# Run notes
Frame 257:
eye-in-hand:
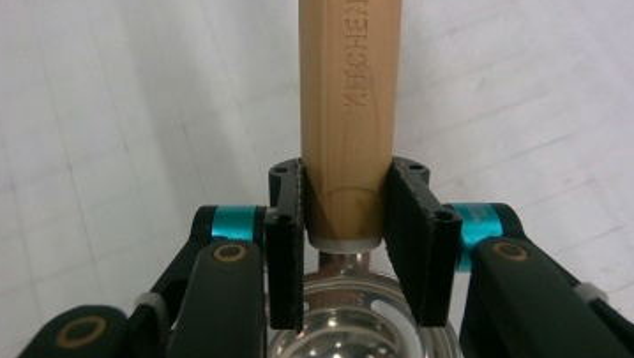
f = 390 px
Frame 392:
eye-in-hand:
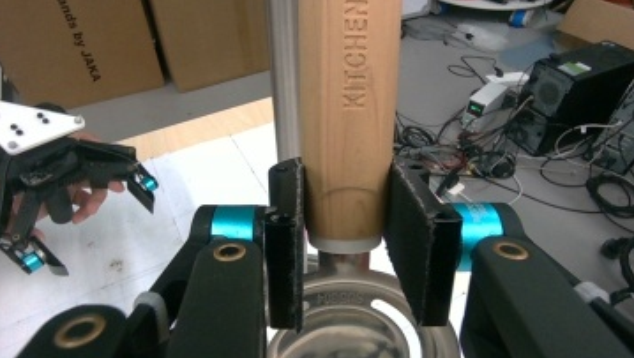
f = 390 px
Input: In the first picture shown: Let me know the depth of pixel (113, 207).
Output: 5.8 inches.
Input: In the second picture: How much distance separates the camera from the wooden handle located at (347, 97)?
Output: 3.6 inches.
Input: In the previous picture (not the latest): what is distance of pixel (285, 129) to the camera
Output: 6.1 inches.
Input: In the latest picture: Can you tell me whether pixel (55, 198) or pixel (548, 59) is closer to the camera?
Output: Pixel (55, 198).
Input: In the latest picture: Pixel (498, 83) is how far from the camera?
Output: 67.2 inches.
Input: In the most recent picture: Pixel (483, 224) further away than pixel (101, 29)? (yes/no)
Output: No.
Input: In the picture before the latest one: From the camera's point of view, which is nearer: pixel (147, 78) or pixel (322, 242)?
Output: Pixel (322, 242).
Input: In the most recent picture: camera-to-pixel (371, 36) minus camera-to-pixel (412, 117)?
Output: -66.5 inches.
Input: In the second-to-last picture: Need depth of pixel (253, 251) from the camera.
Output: 2.7 inches.
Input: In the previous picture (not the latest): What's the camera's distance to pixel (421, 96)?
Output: 6.2 inches.
